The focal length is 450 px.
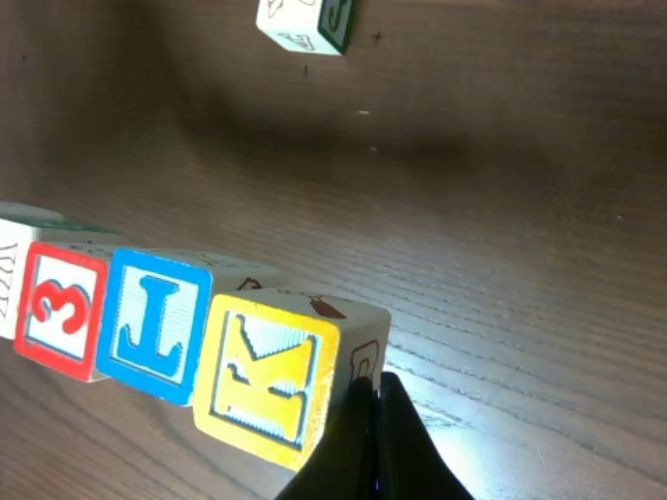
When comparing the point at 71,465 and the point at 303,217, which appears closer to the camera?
the point at 303,217

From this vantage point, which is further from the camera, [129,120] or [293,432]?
[129,120]

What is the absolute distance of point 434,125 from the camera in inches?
7.62

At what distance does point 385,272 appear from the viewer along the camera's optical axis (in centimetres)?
20.4

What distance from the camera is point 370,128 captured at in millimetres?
205

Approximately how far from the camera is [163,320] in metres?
0.101

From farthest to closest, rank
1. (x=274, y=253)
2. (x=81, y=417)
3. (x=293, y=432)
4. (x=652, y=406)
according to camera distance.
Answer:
(x=81, y=417) > (x=274, y=253) > (x=652, y=406) > (x=293, y=432)

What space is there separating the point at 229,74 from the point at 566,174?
6.60 inches

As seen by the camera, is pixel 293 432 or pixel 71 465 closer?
pixel 293 432

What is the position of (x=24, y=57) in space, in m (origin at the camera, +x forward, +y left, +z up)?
(0.289, 0.191, 0.119)

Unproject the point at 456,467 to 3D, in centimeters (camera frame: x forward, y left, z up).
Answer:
(19.4, -5.4, -9.5)

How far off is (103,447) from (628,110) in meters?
0.320

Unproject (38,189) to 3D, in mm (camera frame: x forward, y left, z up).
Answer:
(286, 180, 37)

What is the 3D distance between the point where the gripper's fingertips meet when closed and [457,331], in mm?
109

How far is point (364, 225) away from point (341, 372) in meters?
0.130

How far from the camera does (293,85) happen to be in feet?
0.717

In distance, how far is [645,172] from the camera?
0.164 m

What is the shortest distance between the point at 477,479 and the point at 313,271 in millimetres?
117

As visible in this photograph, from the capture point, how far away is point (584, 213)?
0.172m

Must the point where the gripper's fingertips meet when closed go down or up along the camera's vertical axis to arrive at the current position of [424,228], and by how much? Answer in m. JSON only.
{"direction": "up", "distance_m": 0.044}

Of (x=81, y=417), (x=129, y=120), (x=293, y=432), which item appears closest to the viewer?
(x=293, y=432)

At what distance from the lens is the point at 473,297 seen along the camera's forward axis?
18.9 centimetres

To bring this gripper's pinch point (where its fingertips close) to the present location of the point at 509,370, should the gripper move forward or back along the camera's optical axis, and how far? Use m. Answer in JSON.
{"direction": "forward", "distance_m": 0.090}

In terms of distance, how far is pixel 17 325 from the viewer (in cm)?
12.4

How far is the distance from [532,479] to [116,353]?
0.169 meters

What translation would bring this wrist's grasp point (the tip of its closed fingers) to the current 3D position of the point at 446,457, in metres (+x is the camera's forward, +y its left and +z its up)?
(0.101, -0.044, -0.057)

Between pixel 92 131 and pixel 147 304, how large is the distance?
8.20 inches
